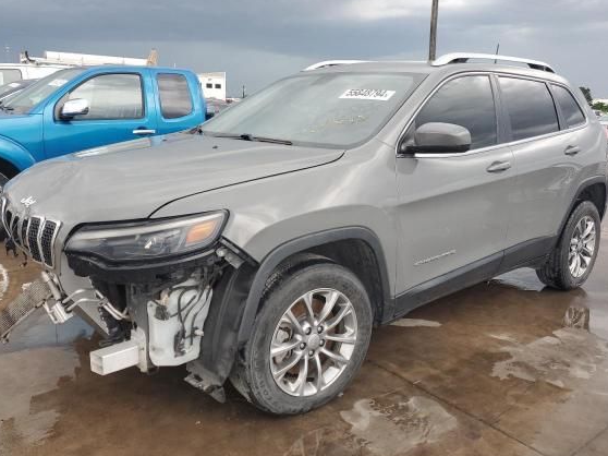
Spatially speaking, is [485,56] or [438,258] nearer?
[438,258]

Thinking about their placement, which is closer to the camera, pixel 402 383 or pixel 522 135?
pixel 402 383

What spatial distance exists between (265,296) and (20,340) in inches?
81.5

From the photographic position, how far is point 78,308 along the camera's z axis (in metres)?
2.68

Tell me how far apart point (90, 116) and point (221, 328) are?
4.56 m

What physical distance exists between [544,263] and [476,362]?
1447 mm

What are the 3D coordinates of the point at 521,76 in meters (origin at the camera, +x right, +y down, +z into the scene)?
(1.56, -1.08, 4.23)

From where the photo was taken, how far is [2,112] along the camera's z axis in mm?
6264

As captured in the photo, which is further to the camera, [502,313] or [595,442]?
[502,313]

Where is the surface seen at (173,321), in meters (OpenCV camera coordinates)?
(-0.55, 0.39, 2.49)

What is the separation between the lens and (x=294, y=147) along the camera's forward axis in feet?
10.3

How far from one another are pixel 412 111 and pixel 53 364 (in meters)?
2.54

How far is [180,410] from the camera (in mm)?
2992

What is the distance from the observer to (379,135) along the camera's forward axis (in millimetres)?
3109

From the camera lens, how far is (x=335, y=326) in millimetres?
2993

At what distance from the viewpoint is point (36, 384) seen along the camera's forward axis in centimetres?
324

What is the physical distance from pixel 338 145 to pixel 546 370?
6.10 ft

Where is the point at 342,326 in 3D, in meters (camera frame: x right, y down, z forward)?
(0.20, 0.51, 3.03)

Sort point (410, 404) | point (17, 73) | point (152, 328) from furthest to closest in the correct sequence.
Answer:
point (17, 73) → point (410, 404) → point (152, 328)

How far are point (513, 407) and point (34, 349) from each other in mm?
2856

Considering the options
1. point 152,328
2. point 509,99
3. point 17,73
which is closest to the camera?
point 152,328

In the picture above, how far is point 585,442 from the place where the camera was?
2.77m

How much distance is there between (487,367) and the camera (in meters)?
3.55
